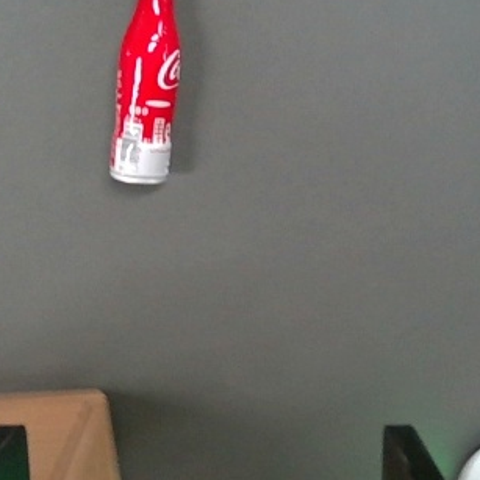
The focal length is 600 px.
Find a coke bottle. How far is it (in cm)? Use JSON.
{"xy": [152, 49], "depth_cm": 48.2}
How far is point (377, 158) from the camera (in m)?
0.561
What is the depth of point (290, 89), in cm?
53.9
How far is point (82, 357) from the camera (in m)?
0.601
